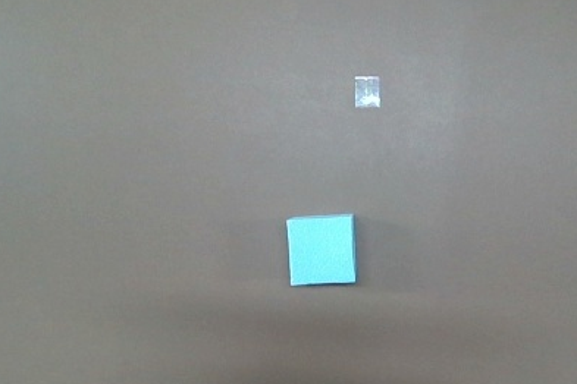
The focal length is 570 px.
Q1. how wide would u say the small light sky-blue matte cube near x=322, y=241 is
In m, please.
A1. 0.059 metres, roughly.

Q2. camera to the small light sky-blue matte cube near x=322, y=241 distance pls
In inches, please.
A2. Around 20.4 inches.

